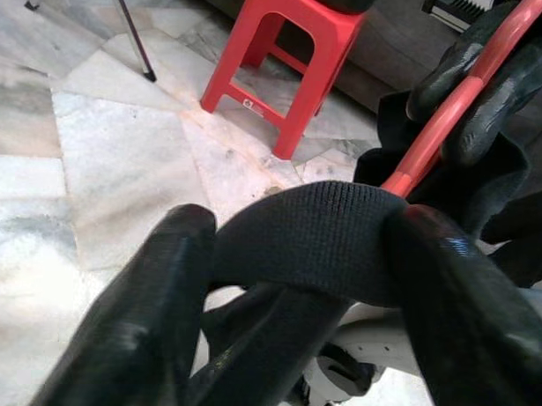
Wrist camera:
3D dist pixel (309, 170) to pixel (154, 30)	735 millimeters
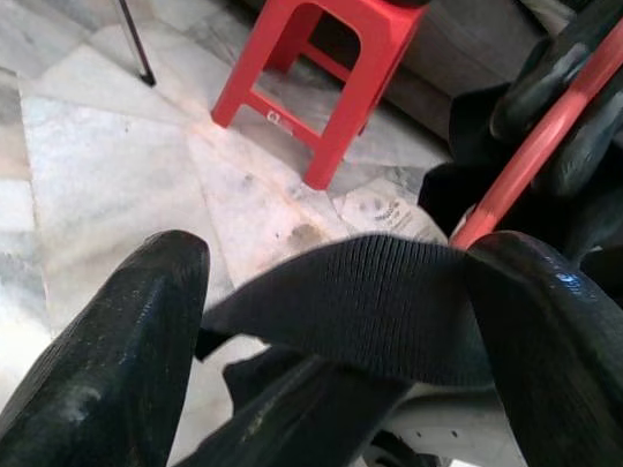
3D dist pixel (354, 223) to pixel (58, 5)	924 millimeters
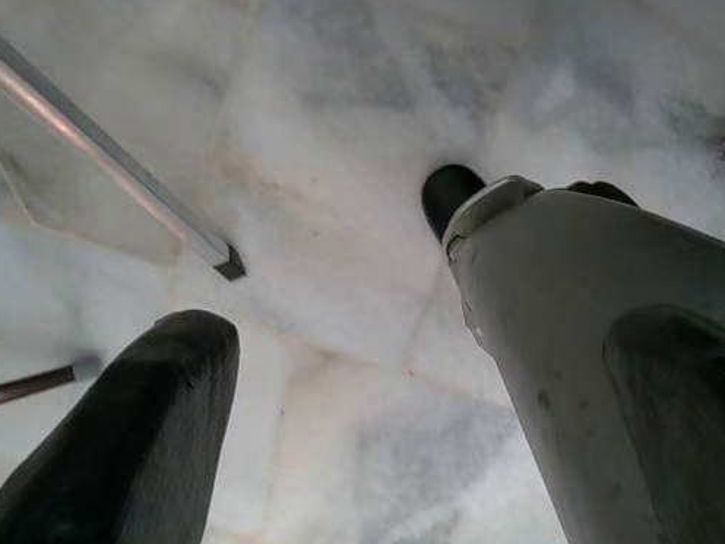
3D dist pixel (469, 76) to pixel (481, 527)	482 millimeters
